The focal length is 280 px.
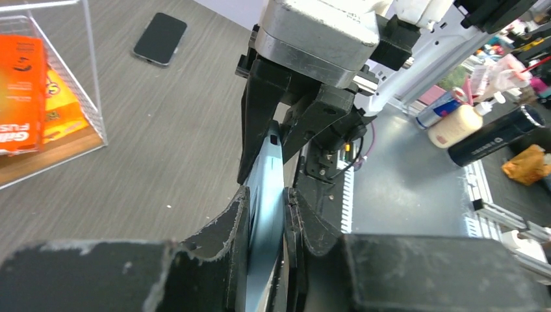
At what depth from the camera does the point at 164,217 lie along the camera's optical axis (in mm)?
423

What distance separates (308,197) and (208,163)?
20.0cm

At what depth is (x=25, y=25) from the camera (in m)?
0.455

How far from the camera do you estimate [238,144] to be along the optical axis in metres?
0.543

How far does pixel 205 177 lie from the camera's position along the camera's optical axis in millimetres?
482

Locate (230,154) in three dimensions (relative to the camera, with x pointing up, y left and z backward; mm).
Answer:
(4, 83, -526)

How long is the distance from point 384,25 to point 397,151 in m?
0.682

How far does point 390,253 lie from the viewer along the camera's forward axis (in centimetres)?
3.3

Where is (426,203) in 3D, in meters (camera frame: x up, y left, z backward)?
(-0.112, -0.363, -0.671)

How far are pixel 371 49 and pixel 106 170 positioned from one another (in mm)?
438

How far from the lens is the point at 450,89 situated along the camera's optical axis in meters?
0.738

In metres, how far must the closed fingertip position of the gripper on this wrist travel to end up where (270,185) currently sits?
0.004

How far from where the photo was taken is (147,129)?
0.482 meters

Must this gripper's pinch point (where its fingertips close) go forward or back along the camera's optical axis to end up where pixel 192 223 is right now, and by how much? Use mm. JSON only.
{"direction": "forward", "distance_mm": 286}

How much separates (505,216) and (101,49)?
3.372 feet

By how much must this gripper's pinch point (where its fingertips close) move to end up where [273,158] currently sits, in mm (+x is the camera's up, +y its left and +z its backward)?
(17, -2, -25)

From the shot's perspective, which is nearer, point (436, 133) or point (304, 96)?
point (304, 96)

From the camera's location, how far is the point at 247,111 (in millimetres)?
185

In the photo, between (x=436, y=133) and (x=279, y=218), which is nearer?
(x=279, y=218)

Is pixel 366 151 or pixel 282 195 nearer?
pixel 282 195

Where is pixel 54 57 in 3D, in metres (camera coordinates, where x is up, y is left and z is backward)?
(0.144, 0.320, -0.402)

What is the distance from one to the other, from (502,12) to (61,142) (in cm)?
61.3

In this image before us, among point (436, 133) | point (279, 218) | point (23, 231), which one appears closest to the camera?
point (279, 218)

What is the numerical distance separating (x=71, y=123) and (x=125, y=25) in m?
0.270

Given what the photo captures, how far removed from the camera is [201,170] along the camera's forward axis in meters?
0.485

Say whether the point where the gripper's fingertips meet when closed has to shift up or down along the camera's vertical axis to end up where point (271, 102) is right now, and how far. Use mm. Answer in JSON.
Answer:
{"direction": "up", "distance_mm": 51}

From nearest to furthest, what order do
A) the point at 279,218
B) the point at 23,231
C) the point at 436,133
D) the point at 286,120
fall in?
1. the point at 279,218
2. the point at 286,120
3. the point at 23,231
4. the point at 436,133
